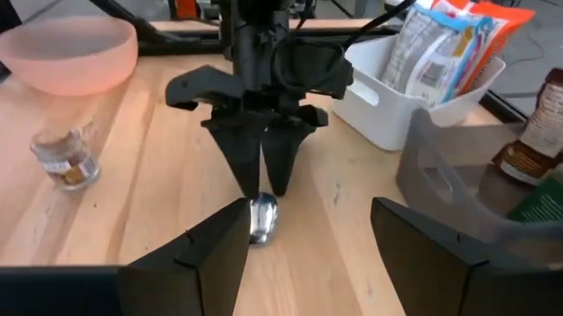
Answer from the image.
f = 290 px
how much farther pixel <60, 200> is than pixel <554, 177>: 55 millimetres
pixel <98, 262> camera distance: 231 millimetres
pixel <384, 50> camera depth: 409 millimetres
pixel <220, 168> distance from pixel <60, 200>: 157 millimetres
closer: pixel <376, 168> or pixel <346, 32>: pixel <376, 168>
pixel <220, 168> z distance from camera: 317 millimetres
